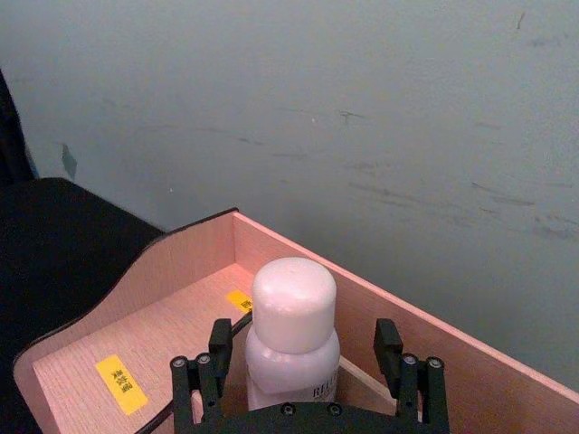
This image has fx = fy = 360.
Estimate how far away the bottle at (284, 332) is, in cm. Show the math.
Real size ≈ 3.7 cm
Edge pixels: (248, 335), (334, 330)
Size in pixels = √((334 − 248)² + (335 − 330)²) = 86 px
Depth = focal length × real size ÷ size in pixels = 360 × 3.7 ÷ 86 = 15.5 cm
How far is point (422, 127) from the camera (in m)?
0.26
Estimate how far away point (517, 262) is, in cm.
25.4
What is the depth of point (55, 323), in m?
0.38
